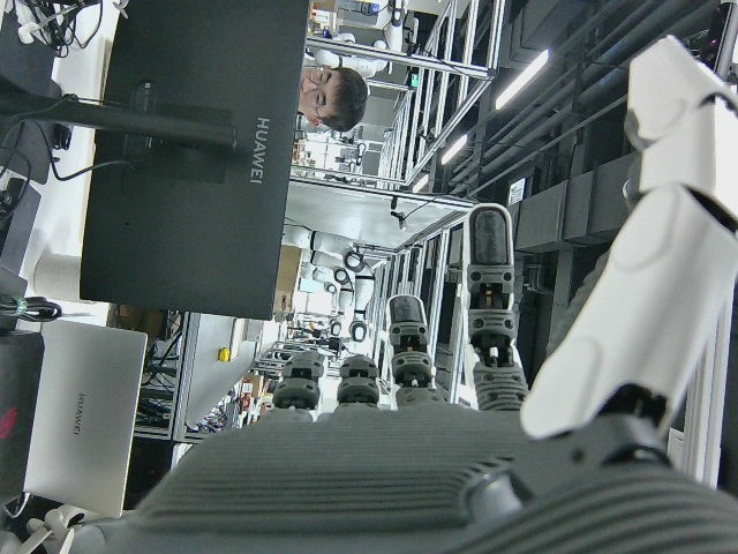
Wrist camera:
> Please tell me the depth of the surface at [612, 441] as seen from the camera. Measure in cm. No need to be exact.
About 8 cm from the camera.
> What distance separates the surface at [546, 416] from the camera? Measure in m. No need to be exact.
Close to 0.09 m.
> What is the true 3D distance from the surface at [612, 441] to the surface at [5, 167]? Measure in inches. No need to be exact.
Roughly 34 in in a straight line.
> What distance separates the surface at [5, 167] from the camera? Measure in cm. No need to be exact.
Close to 73 cm.
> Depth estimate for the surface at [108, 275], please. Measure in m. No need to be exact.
0.82 m from the camera.
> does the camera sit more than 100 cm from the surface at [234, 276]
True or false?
False.
